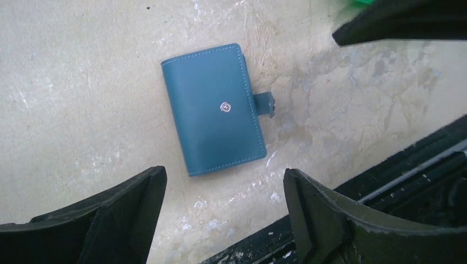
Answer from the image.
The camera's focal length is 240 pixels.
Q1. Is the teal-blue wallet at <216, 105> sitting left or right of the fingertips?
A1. Left.

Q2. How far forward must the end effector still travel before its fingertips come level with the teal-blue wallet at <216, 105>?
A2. 7 cm.

